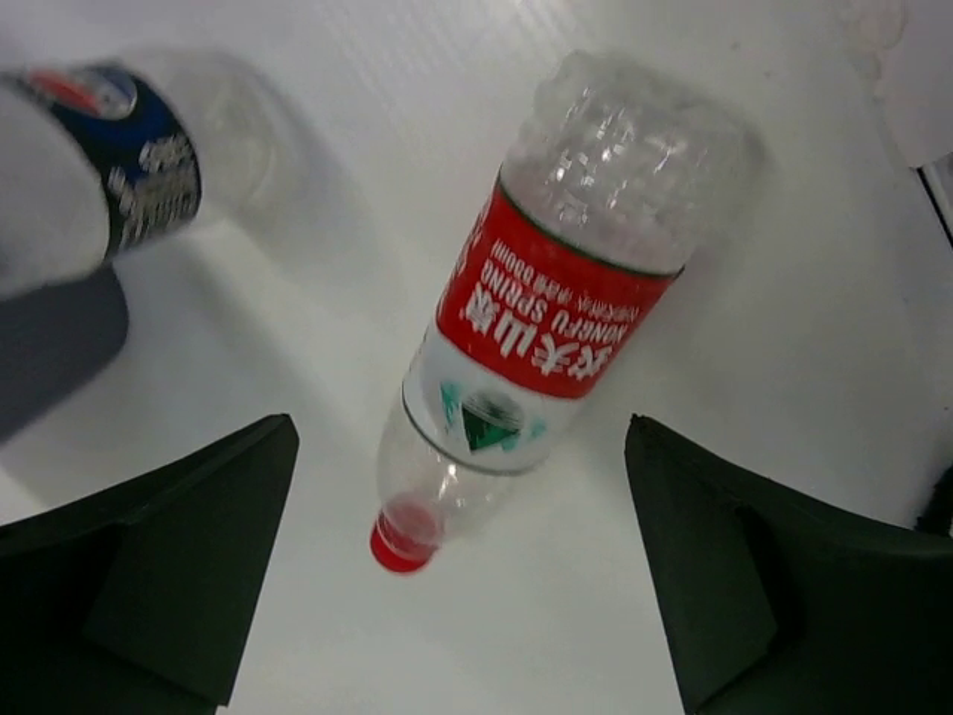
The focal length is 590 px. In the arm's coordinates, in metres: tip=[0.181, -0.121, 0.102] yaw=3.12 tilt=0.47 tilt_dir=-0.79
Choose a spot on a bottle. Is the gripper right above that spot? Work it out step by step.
Bottle: at (134, 145)
Spot straight below the gripper: (499, 361)
Gap right in the picture ≈ -0.108 m
Gap up in the picture ≈ 0.060 m
Picture right, in the arm's axes = (cos(yaw), sin(yaw)) = (cos(3.12), sin(3.12)) = (-1.000, 0.022)
Picture up, in the arm's axes = (-sin(yaw), cos(yaw)) = (-0.022, -1.000)
Move = gap right × picture right + gap up × picture up = -0.108 × (-1.000, 0.022) + 0.060 × (-0.022, -1.000) = (0.107, -0.062) m
Goal = tip + move = (0.181, -0.121) + (0.107, -0.062) = (0.288, -0.183) m
Length of the move = √(0.107² + (-0.062)²) = 0.124 m
Lined up (within 0.02 m)? 0.124 ≥ 0.02, so no
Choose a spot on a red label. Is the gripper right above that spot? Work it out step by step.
Red label: at (544, 313)
Spot straight below the gripper: (499, 361)
Gap right in the picture ≈ 0.013 m
Gap up in the picture ≈ 0.017 m
Picture right, in the arm's axes = (cos(yaw), sin(yaw)) = (cos(3.12), sin(3.12)) = (-1.000, 0.022)
Picture up, in the arm's axes = (-sin(yaw), cos(yaw)) = (-0.022, -1.000)
Move = gap right × picture right + gap up × picture up = 0.013 × (-1.000, 0.022) + 0.017 × (-0.022, -1.000) = (-0.013, -0.017) m
Goal = tip + move = (0.181, -0.121) + (-0.013, -0.017) = (0.168, -0.138) m
Length of the move = √((-0.013)² + (-0.017)²) = 0.021 m
Lined up (within 0.02 m)? 0.021 ≥ 0.02, so no
